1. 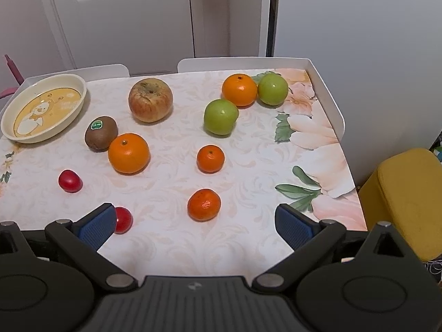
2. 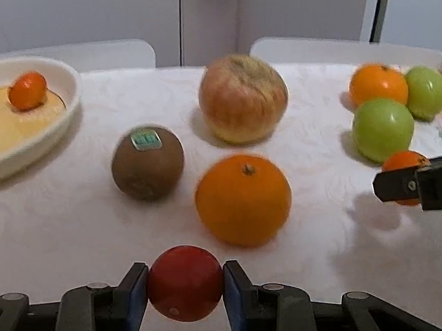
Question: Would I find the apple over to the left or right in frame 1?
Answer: left

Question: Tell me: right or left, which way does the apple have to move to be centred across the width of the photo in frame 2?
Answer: left

